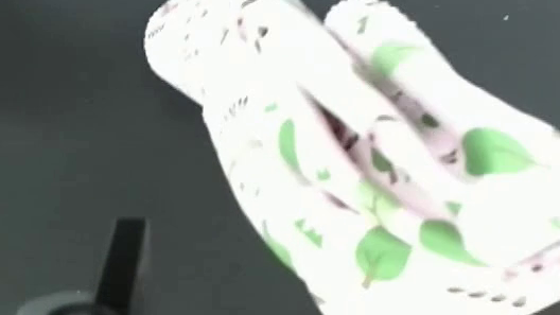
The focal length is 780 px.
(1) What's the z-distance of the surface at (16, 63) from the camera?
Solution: roughly 16.1 inches
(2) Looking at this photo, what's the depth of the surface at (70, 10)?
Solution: roughly 15.8 inches
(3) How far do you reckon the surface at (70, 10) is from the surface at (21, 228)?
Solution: roughly 5.2 inches
